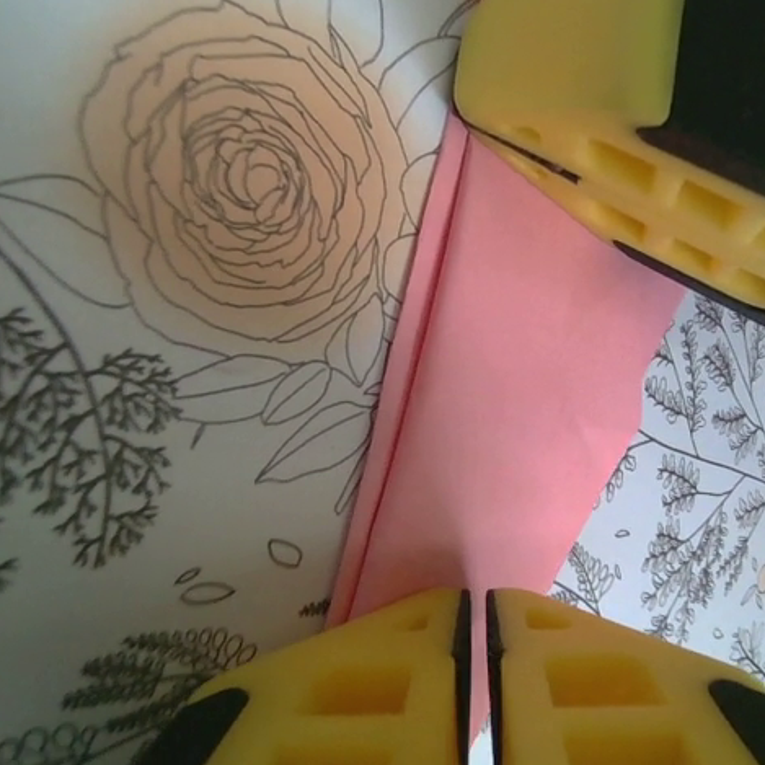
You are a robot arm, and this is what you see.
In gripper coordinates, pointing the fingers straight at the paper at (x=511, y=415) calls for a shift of 5 millimeters right and 21 millimeters up.
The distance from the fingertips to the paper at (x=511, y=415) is 32 millimeters.
